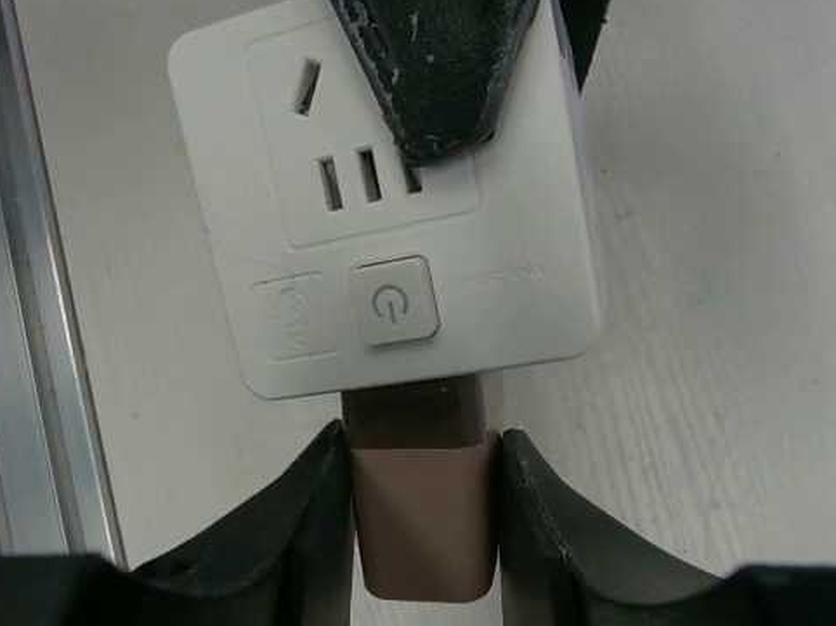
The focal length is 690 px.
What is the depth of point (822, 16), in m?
0.24
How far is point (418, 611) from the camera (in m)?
0.24
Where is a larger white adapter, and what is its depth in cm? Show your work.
Pixel: (372, 271)
Opposite edges: (206, 213), (581, 154)
Span in pixels = sqrt((581 - 206)**2 + (213 - 154)**2) = 380 px
Physical span ~ 5.6 cm
Distance = focal length * physical span / span in pixels = 690 * 5.6 / 380 = 10.2 cm
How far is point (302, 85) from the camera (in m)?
0.10
